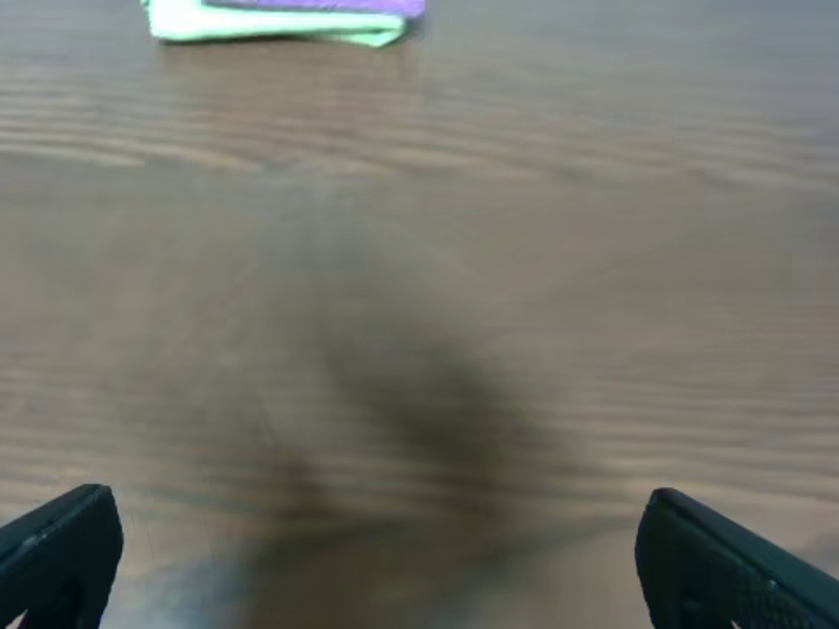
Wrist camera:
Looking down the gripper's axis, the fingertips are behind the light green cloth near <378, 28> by 32.5 cm.
